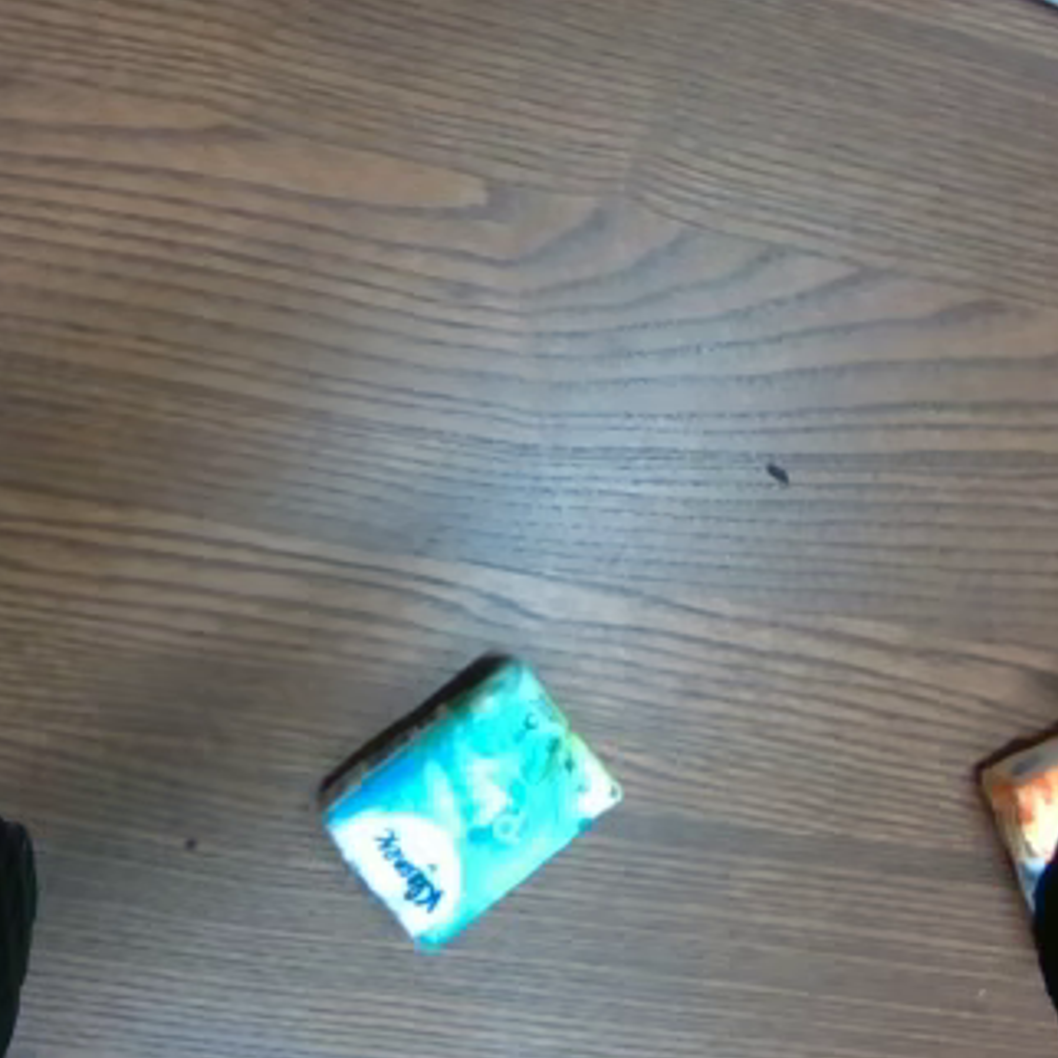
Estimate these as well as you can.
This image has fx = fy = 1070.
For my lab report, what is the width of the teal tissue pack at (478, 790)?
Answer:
My estimate is 7.3 centimetres.
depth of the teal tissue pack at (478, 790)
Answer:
Close to 31.0 centimetres.
